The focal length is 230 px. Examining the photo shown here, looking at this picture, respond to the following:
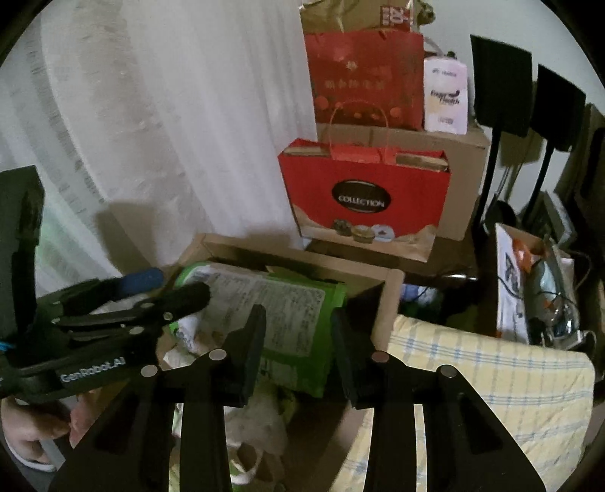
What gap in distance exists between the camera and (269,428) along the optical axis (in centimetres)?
13.1

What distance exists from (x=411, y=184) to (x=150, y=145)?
1.280 ft

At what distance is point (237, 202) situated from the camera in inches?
13.16

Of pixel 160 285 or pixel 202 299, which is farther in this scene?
pixel 160 285

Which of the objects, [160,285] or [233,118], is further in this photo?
[233,118]

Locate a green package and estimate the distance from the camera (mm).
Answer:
(280, 321), 154 mm

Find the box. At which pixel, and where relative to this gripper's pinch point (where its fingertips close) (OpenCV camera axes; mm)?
(390, 298), offset (68, -1, 31)

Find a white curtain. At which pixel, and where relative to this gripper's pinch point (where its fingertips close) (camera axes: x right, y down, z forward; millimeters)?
(188, 112), offset (-130, -200, 90)

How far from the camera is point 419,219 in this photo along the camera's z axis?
40.4cm

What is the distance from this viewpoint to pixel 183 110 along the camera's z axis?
21.2 cm

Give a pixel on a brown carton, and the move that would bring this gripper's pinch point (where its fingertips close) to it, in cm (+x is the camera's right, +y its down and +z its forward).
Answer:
[458,158], offset (31.1, -21.5, 21.7)

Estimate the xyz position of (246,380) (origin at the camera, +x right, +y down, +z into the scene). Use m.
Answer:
(-0.018, 0.046, 0.072)

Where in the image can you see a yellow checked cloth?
(484,382)

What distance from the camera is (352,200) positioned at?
439mm

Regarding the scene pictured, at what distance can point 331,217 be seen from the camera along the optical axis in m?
0.502

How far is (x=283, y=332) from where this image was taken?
15.0 centimetres

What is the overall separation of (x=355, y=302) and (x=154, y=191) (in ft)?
0.774

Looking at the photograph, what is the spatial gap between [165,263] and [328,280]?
0.614 feet

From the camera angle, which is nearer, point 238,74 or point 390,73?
point 238,74

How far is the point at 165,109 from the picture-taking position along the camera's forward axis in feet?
0.622

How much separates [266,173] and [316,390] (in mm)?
288

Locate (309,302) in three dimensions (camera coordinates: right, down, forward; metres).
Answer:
(0.009, 0.036, 0.160)
